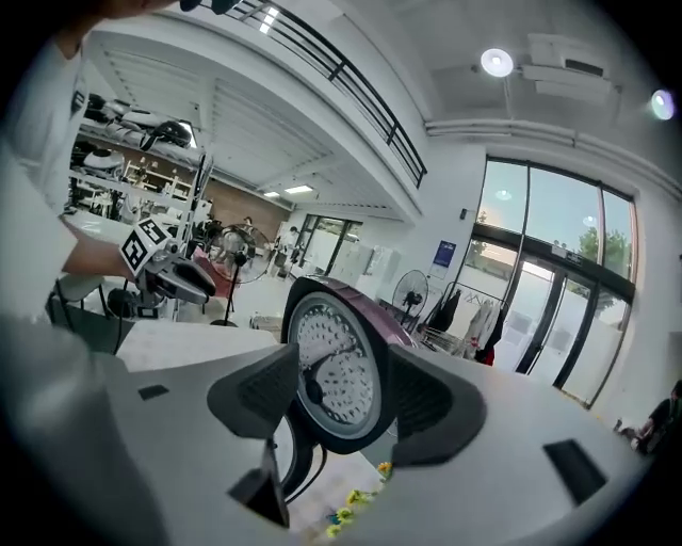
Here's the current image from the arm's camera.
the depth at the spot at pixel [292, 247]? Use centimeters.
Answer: 522.7 cm
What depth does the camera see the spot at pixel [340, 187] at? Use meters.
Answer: 3.378 m
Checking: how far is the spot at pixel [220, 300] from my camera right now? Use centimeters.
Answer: 234.0 cm
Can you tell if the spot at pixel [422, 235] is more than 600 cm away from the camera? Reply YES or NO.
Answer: NO
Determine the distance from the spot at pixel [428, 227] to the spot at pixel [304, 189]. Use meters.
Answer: 2.654 m
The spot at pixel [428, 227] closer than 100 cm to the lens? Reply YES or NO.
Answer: NO
